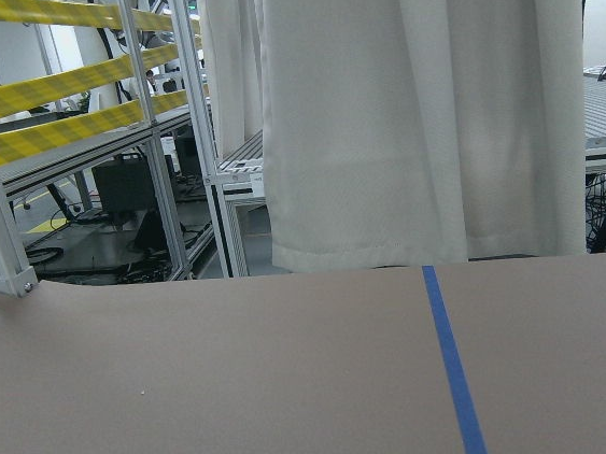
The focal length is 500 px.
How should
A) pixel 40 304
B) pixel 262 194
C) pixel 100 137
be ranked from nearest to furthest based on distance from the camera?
pixel 40 304 < pixel 262 194 < pixel 100 137

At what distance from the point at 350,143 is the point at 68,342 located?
695 millimetres

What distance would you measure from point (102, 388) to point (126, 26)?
203.8cm

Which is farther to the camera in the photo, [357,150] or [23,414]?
[357,150]

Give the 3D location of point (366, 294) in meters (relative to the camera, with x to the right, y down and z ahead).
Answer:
(0.052, 0.056, 0.411)

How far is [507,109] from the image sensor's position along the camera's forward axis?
3.038ft

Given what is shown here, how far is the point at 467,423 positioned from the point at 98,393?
235 mm

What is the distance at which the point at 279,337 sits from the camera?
1.206 ft

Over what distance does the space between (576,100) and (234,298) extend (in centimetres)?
67.7

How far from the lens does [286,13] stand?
91.5 centimetres

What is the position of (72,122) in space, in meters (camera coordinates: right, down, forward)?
(-0.783, -0.357, 1.722)

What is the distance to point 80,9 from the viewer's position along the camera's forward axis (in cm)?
181.3

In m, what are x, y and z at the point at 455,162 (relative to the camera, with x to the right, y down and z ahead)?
(0.273, -0.115, 0.889)

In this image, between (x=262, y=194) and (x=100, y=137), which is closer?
(x=262, y=194)

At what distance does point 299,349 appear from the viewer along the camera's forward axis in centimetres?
35.0

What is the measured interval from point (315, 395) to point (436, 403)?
2.78 inches

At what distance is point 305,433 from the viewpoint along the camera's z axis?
27.2cm

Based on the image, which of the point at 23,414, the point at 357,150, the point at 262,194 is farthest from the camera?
the point at 262,194

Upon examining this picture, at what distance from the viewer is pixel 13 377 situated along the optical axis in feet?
1.200

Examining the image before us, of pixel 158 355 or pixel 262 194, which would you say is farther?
pixel 262 194

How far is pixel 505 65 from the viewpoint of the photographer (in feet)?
2.952

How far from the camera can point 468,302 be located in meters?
0.376

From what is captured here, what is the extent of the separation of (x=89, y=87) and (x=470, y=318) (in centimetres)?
182.0
